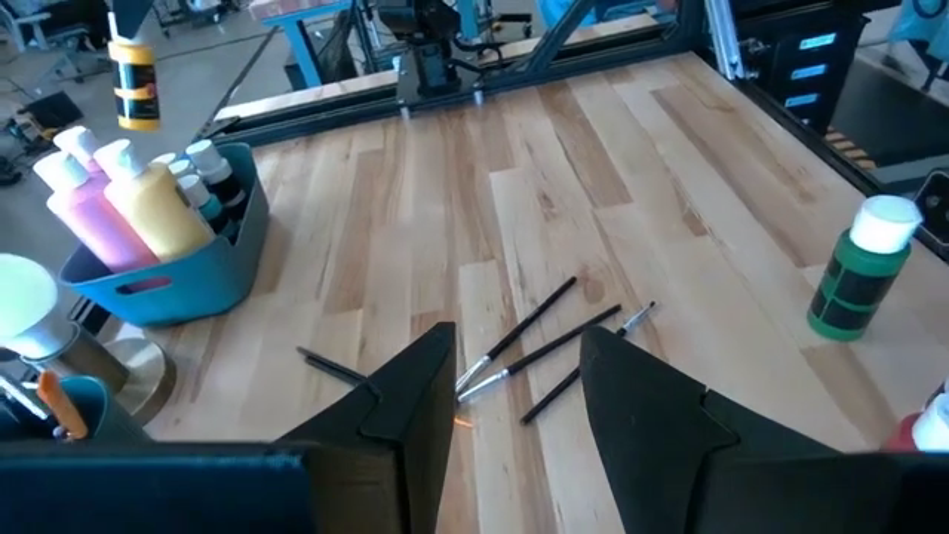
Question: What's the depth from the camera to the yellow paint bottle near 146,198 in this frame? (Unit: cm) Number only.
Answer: 37.7

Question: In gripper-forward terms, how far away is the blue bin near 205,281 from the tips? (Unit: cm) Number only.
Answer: 29.6

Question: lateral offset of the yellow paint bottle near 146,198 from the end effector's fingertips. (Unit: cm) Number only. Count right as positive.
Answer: -27.4

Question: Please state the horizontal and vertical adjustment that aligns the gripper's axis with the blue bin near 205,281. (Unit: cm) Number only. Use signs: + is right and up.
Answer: (-25.2, -9.7)

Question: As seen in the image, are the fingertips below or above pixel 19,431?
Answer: above

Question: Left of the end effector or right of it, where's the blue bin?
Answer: left

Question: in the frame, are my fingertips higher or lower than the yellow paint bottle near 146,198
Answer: lower

